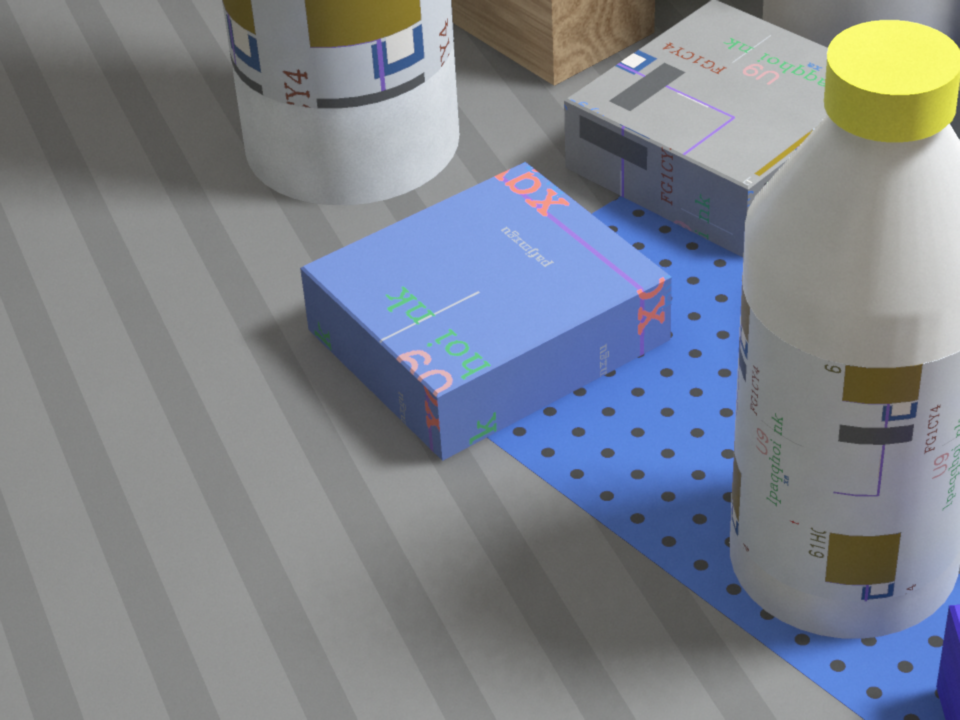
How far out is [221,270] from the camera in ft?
2.245

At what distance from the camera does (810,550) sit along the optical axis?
537 mm

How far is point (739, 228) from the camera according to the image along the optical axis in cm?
66.8

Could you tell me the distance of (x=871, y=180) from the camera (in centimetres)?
47.3

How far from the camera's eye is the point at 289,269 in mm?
683

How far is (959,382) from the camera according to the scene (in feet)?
1.643

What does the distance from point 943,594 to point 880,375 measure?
95mm

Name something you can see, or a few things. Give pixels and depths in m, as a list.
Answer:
- box (699, 119): 0.683 m

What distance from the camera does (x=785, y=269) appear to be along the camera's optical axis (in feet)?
1.600

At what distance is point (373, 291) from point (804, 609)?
16.6 cm

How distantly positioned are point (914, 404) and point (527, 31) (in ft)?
0.968

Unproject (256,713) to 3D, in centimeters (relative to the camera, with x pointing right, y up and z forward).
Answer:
(-5.9, -9.3, 54.6)

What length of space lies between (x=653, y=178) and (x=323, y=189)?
0.112m

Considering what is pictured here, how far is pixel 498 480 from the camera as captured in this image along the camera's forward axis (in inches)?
23.85

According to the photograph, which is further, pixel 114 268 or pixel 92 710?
pixel 114 268

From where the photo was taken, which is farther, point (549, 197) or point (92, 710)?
point (549, 197)

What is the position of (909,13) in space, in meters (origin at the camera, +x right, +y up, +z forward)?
(0.150, 0.121, 0.723)

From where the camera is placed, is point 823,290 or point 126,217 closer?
point 823,290
